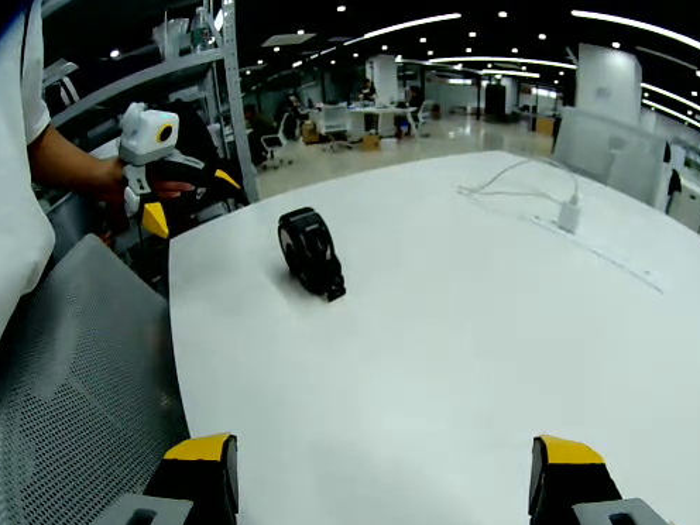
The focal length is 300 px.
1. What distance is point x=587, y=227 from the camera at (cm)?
38.2
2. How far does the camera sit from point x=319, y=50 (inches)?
189.9
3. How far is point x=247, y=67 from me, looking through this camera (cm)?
462.7
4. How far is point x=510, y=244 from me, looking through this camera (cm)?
35.9
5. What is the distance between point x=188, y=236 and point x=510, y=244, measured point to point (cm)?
61.4
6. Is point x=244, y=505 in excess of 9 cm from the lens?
yes
